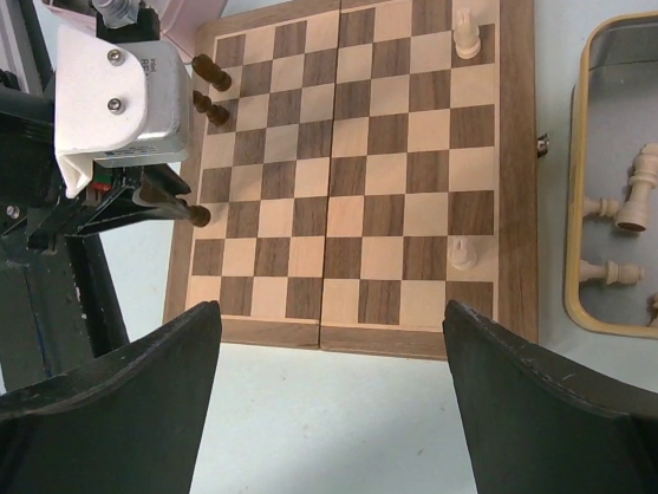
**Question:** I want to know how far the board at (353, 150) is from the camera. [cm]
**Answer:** 34.4 centimeters.

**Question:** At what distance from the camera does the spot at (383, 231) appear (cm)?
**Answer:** 32.4 centimeters.

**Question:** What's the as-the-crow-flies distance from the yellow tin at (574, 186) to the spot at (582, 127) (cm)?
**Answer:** 3.4 centimeters.

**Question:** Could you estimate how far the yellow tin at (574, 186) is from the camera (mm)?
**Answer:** 271 millimeters.

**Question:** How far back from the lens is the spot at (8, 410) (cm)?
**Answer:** 6.5 centimeters.

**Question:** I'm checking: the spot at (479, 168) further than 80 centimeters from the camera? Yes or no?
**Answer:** No.

